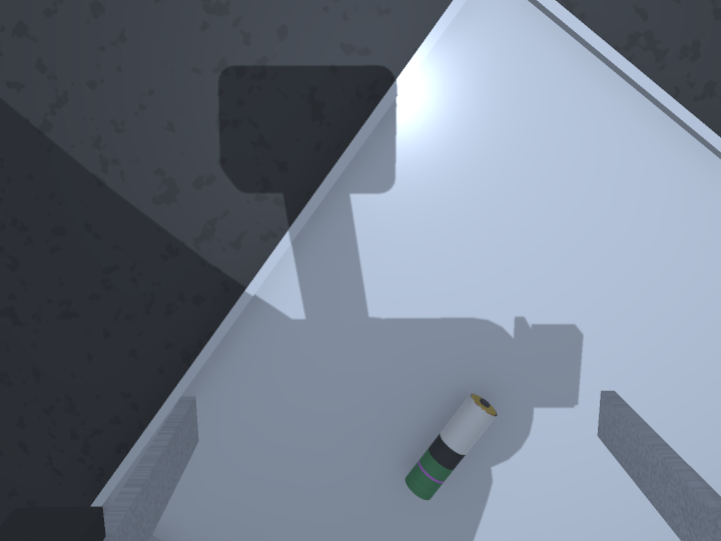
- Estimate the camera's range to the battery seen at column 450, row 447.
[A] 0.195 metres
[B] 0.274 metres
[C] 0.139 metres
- B
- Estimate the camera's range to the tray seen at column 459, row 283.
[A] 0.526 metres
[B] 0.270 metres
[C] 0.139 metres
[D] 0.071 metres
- B
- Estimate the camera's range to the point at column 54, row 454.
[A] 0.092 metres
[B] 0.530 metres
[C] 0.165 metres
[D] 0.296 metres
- D
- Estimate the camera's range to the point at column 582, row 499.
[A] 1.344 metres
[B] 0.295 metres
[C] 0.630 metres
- B
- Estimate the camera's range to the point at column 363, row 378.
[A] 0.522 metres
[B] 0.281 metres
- B
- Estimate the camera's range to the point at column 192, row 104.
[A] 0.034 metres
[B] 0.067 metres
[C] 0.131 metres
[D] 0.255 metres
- D
